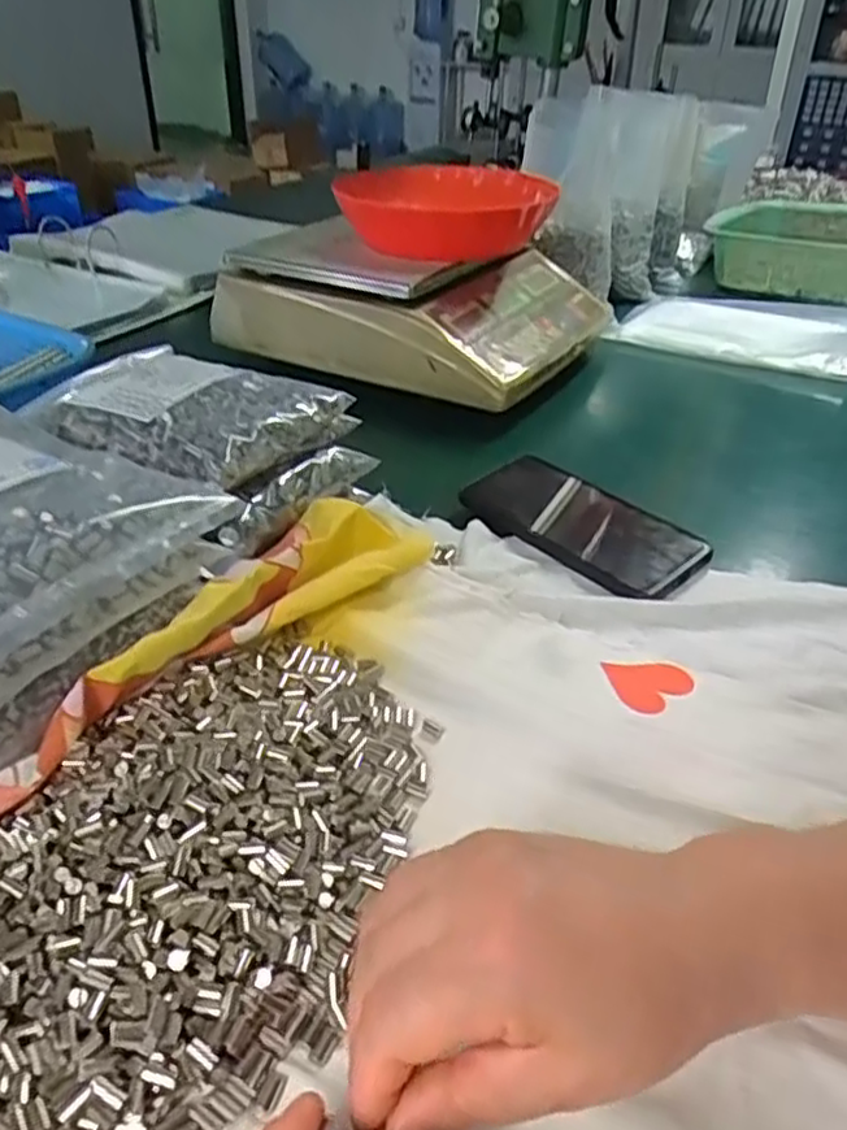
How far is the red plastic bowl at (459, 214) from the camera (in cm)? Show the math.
Edge pixels: (333, 194), (560, 194)
Real span across the line of sight ≈ 21.9 cm
Span in the image = 560 - 333 = 227 px
Focal length ≈ 810 px
Depth = focal length * real span / span in the image = 810 * 21.9 / 227 = 78.1 cm
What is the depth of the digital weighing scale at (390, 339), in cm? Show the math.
Edge pixels: (223, 264), (592, 345)
Real span across the line of sight ≈ 38.3 cm
Span in the image = sqrt((592 - 223)^2 + (345 - 264)^2) = 378 px
Depth = focal length * real span / span in the image = 810 * 38.3 / 378 = 82.1 cm
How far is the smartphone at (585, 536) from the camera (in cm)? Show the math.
Edge pixels: (480, 478), (688, 582)
Real span across the line of sight ≈ 15.7 cm
Span in the image = sqrt((688 - 480)^2 + (582 - 478)^2) = 233 px
Depth = focal length * real span / span in the image = 810 * 15.7 / 233 = 54.6 cm
